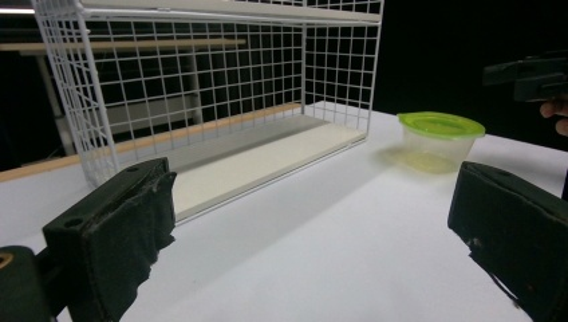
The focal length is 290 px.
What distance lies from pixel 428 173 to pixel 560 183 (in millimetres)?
164

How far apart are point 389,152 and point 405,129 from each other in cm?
7.2

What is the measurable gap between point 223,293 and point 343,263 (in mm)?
101

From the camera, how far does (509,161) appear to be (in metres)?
0.43

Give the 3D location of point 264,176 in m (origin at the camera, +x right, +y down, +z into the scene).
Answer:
(-0.024, 0.019, 0.359)

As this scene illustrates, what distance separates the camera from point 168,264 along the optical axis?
0.791ft

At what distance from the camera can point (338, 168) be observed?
414 mm

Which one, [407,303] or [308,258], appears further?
[308,258]

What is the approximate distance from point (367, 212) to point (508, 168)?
25.8 centimetres

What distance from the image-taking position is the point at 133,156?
429 mm

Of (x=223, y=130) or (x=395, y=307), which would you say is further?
(x=223, y=130)

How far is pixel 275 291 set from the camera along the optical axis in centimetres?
21.8

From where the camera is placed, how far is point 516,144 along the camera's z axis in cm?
49.7

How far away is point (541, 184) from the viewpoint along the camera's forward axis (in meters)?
0.37

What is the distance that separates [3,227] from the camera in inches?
11.14

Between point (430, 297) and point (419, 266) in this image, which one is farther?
point (419, 266)

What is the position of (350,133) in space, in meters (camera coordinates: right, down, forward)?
(0.115, -0.048, 0.504)
